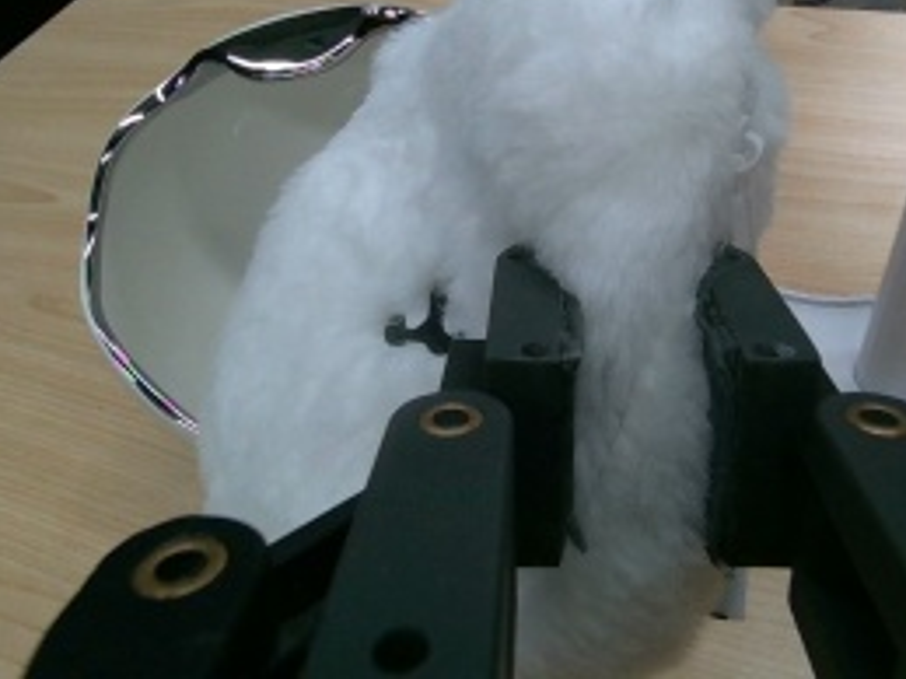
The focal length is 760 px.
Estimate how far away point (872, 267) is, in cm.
27.3
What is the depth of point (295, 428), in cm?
10.8
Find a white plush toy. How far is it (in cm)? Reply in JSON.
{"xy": [568, 127], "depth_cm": 9.1}
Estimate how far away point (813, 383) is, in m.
0.076
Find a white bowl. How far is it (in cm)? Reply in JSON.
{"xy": [208, 145], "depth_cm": 22.7}
